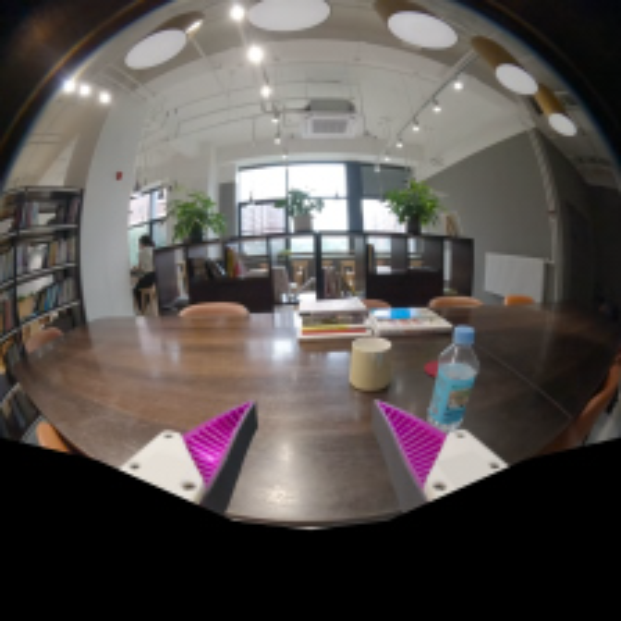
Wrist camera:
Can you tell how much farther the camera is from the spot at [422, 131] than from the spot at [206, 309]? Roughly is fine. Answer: 10 feet.
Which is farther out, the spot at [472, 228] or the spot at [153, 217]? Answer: The spot at [153, 217].
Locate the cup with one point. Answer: [372, 364]
